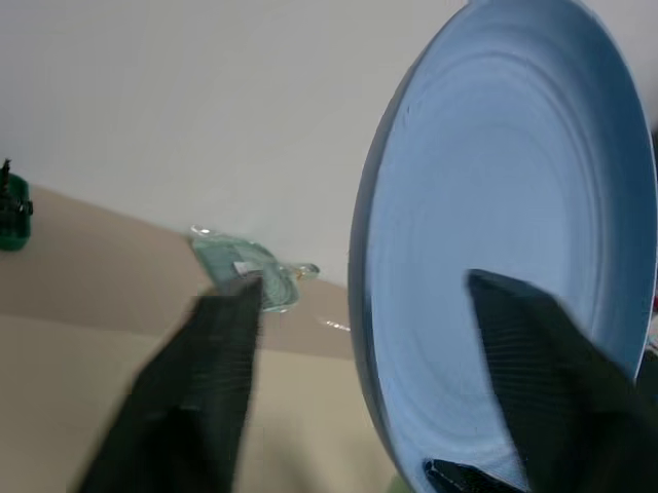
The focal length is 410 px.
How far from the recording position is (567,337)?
7.0 cm

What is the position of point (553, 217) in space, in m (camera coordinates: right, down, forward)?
(0.108, -0.016, 0.191)

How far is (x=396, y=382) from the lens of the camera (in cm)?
13.5

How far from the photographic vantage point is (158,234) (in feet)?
1.717

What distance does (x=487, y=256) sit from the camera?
0.544 ft

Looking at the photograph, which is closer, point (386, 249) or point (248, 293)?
point (248, 293)

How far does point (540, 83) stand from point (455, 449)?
15.0cm

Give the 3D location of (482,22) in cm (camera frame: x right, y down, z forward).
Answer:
(5.2, -7.7, 13.3)

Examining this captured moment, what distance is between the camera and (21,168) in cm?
41.5

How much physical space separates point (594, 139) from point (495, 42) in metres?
0.086

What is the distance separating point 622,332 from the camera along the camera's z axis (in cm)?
20.7

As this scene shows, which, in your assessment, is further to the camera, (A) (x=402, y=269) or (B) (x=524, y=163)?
(B) (x=524, y=163)

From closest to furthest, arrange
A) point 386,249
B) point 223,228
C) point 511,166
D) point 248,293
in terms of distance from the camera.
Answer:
point 248,293 → point 386,249 → point 511,166 → point 223,228

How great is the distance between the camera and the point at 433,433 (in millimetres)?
144

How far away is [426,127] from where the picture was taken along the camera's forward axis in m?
0.136

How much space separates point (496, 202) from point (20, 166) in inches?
18.23

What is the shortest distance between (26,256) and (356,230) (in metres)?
0.365

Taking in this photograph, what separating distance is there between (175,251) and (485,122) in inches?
17.62

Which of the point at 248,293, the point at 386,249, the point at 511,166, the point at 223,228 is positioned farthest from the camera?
the point at 223,228

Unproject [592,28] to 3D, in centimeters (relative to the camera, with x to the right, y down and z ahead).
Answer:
(10.8, -9.1, 16.2)

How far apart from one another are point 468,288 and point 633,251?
159 millimetres

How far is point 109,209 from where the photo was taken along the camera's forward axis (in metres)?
0.488

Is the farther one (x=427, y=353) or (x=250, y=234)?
(x=250, y=234)
